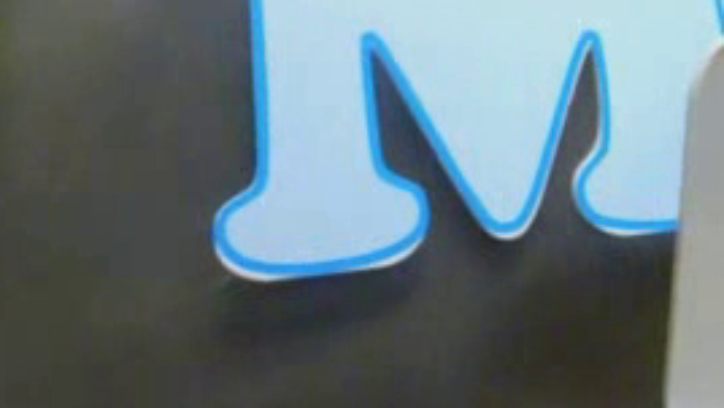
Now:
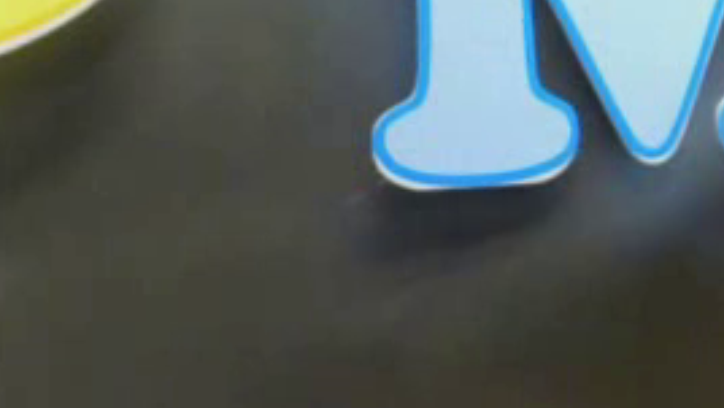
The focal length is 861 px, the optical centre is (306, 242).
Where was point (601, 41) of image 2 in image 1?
[446, 116]
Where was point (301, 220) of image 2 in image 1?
[154, 310]
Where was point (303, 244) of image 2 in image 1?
[158, 334]
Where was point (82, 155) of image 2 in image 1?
out of view
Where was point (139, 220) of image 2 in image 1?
out of view
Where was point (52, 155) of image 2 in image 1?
out of view
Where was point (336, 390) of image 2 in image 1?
out of view
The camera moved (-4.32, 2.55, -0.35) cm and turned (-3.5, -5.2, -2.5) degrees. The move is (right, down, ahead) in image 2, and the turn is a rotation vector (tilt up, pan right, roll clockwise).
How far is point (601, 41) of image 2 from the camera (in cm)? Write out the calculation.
Match in image 1: (446, 116)
Lens distortion: too large to triangulate
Estimated depth ≈ 46.0 cm
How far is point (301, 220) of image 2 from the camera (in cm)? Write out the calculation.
Match in image 1: (154, 310)
Lens distortion: too large to triangulate
Estimated depth ≈ 48.2 cm
